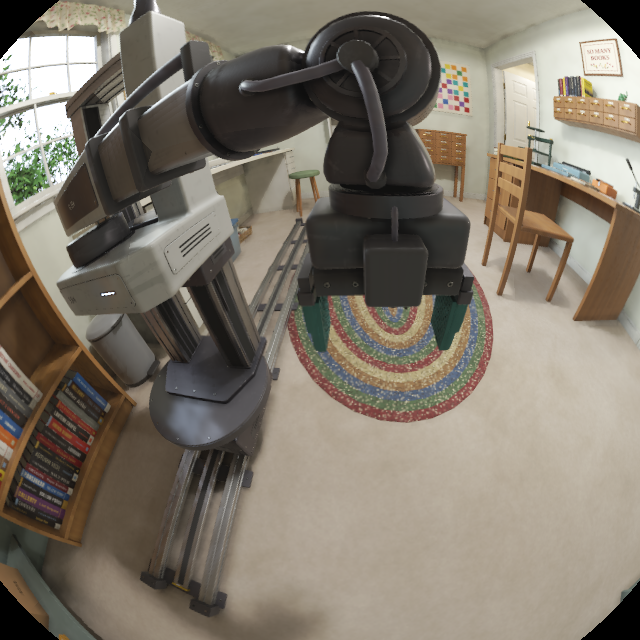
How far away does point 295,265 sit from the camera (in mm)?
1685

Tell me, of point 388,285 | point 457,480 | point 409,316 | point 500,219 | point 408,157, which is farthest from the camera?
point 500,219

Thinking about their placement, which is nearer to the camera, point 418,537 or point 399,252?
point 399,252

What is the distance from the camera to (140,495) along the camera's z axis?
597mm

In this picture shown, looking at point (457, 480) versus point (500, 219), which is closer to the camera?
point (457, 480)

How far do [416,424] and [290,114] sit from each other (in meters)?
0.882

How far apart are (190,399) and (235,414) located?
0.566ft

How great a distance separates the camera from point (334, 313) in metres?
1.257

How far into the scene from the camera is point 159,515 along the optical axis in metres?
0.549

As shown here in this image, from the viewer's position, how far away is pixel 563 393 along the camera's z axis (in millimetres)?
675

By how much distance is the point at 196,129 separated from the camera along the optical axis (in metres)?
0.106

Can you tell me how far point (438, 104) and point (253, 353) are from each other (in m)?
3.646

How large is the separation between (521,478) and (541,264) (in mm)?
1763

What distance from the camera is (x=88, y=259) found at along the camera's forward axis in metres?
0.295

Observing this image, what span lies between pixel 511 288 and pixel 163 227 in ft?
5.681

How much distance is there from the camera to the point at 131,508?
0.548 m

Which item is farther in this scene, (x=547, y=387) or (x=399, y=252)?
(x=547, y=387)

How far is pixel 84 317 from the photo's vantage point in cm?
90.4

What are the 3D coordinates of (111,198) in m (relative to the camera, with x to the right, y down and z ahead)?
(-0.224, -0.131, 0.178)

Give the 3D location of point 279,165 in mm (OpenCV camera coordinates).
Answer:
(-485, -1849, 2557)

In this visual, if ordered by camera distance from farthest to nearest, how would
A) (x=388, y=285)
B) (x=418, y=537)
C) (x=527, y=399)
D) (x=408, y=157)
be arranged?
(x=527, y=399), (x=418, y=537), (x=388, y=285), (x=408, y=157)

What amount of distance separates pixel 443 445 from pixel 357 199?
83.8 cm

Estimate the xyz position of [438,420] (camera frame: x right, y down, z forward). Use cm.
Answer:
(41.5, 35.2, 75.5)
